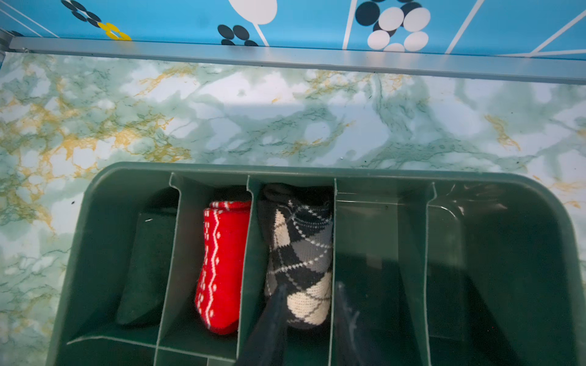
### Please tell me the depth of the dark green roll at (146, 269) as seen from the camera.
~166 millimeters

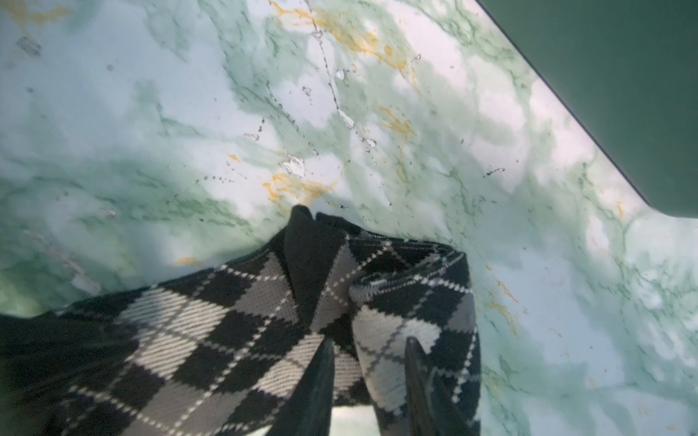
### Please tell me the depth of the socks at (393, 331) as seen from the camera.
~98 millimeters

